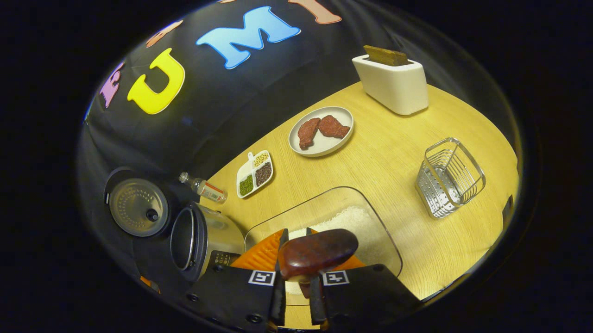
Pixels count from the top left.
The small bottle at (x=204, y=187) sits 17in from the camera.
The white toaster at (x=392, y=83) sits 9in from the camera.
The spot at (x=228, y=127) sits 22in from the camera.
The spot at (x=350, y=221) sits 10in from the camera.
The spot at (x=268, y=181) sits 16in from the camera.
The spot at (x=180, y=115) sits 17in from the camera.
